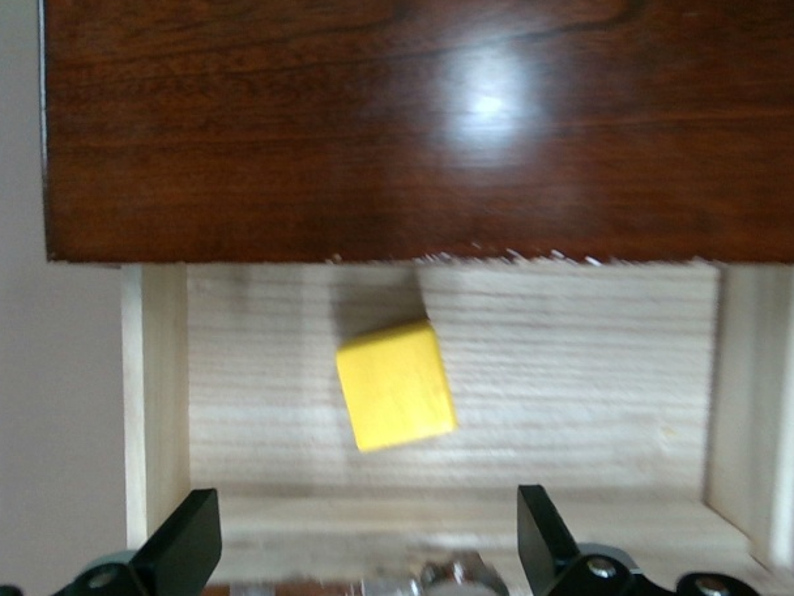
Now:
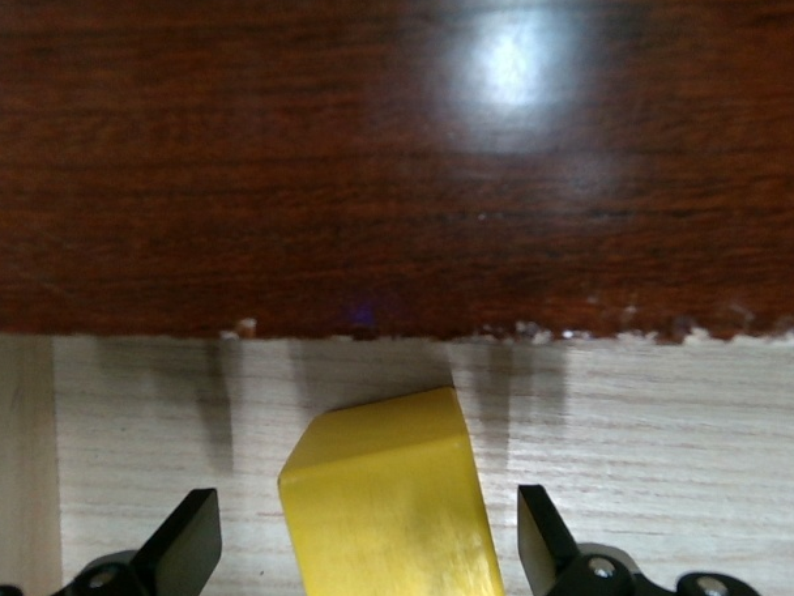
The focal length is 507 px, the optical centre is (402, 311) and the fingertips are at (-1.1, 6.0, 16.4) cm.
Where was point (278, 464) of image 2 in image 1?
[323, 369]
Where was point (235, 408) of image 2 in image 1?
[297, 335]
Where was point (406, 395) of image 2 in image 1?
[398, 323]
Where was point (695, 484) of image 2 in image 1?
[574, 377]
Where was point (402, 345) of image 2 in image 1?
[397, 294]
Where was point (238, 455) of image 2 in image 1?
[299, 364]
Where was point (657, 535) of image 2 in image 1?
[554, 409]
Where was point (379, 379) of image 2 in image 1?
[384, 315]
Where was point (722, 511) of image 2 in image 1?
[592, 394]
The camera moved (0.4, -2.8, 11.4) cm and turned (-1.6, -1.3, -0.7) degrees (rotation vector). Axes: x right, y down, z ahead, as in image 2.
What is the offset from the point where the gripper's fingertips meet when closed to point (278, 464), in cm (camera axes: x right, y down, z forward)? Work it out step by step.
In image 1: (323, 369)
Lens distortion: small
Without the rotation = (323, 369) rotated by (1.6, 1.3, 0.7) degrees = (334, 354)
Shift in y = 354 - 464 = -110 px
Pixels from centre = 354 - 311 = 43 px
Depth = (focal length × move down - pixels from centre × move ahead) / shift = (507 × (-2.8) - 43 × 11.4) / (-110) = (-1419.6 - 490.2) / (-110) = -1909.8 / (-110) = 17.4 cm
Right of the camera = (x - centre x) × depth / focal length = (278 - 402) × 17.4 / 507 = -4.3 cm
Down from the camera = (y - centre y) × depth / focal length = (464 - 311) × 17.4 / 507 = 5.3 cm
Offset = (right, down, depth) - fingertips = (-4.3, 5.3, 17.4) - (-1.1, 6.0, 16.4) = (-3.2, -0.7, 1.0) cm
Is that point where the fingertips would close? maybe
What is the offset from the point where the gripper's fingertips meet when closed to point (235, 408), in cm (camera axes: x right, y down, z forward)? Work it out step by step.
In image 1: (297, 335)
Lens distortion: small
Without the rotation = (297, 335) rotated by (1.6, 1.3, 0.7) degrees = (309, 320)
Shift in y = 320 - 408 = -88 px
Pixels from centre = 320 - 311 = 9 px
Depth = (focal length × move down - pixels from centre × move ahead) / shift = (507 × (-2.8) - 9 × 11.4) / (-88) = (-1419.6 - 102.6) / (-88) = -1522.2 / (-88) = 17.3 cm
Right of the camera = (x - centre x) × depth / focal length = (235 - 402) × 17.3 / 507 = -5.7 cm
Down from the camera = (y - centre y) × depth / focal length = (408 - 311) × 17.3 / 507 = 3.3 cm
Offset = (right, down, depth) - fingertips = (-5.7, 3.3, 17.3) - (-1.1, 6.0, 16.4) = (-4.6, -2.7, 0.9) cm
Is that point where the fingertips would close? no
